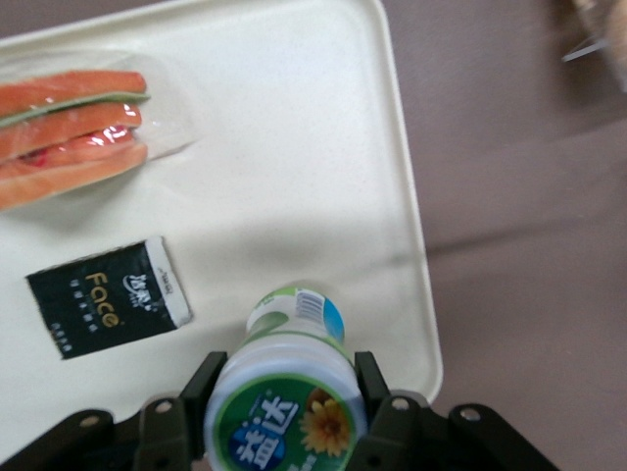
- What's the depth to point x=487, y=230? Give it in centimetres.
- 22.8 centimeters
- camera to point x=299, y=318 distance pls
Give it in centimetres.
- 15.8 centimeters
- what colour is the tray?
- the tray is an off-white colour.
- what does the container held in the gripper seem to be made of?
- it looks like it's made of plastic.
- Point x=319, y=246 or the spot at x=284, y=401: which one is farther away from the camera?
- point x=319, y=246
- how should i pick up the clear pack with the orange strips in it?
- grip it gently around the middle so you don't squash the strips or tear the clear wrap.
